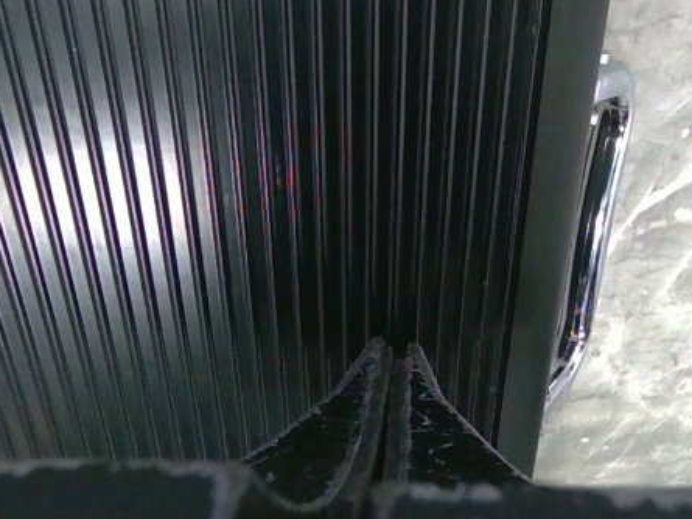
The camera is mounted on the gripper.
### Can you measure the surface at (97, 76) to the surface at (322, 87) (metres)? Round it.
roughly 0.05 m

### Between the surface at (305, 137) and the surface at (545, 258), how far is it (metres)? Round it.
It comes to 0.07 m.

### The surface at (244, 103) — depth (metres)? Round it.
0.16 m.

